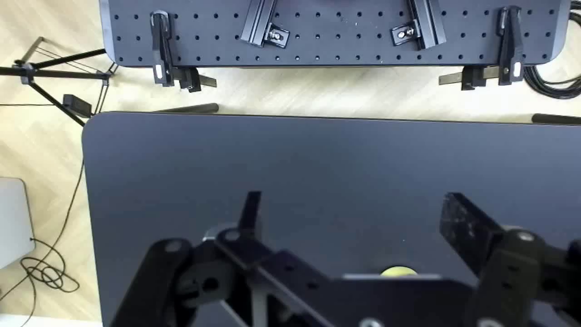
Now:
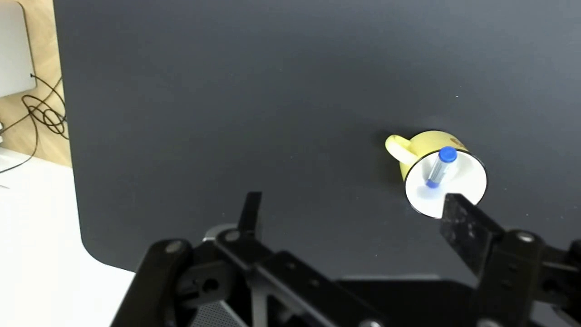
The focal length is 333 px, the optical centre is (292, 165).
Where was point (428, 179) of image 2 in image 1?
hidden
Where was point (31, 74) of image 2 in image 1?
[30, 238]
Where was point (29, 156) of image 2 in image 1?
[28, 316]
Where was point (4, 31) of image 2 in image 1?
[7, 207]
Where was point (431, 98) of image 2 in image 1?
[386, 242]
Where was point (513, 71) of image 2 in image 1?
[435, 215]
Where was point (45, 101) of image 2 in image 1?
[44, 259]
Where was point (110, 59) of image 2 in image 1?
[137, 256]
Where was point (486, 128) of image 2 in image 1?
[431, 255]
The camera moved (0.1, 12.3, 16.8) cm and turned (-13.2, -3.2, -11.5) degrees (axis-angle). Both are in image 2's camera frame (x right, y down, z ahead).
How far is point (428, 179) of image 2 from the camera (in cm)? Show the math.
In image 1: hidden, so can't triangulate
Depth ≈ 40.3 cm
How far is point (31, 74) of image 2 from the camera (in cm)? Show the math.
In image 1: (30, 238)
Lens distortion: small
Without the rotation = (30, 238) rotated by (13.2, 3.2, 11.5) degrees = (59, 110)
Parallax in y = 110 - 74 = 36 px
Pixels from centre = 110 - 165 = -55 px
Depth = (focal length * move down - pixels from centre * move ahead) / parallax = (333 * 12.3 - (-55) * 16.8) / 36 = (4095.9 - (-924)) / 36 = 5019.9 / 36 = 139.4 cm
